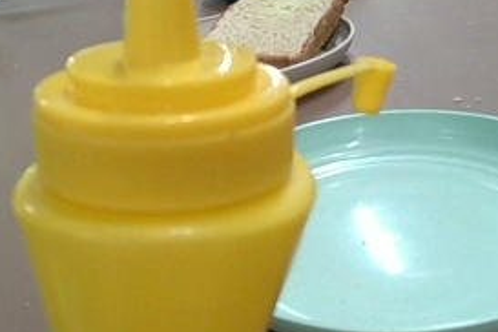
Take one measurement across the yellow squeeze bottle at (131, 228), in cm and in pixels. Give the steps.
True size ~ 3.5 cm
Edges: (16, 193), (285, 275)
Apparent size = sqrt((285 - 16)**2 + (275 - 193)**2) = 281 px
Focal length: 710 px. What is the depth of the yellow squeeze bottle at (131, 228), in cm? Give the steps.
Distance from the camera = focal length * true size / apparent size = 710 * 3.5 / 281 = 8.8 cm
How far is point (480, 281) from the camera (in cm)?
30.0
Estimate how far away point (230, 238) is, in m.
0.082
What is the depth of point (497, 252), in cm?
31.6
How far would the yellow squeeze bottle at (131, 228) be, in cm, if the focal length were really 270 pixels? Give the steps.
Distance from the camera = focal length * true size / apparent size = 270 * 3.5 / 281 = 3.4 cm
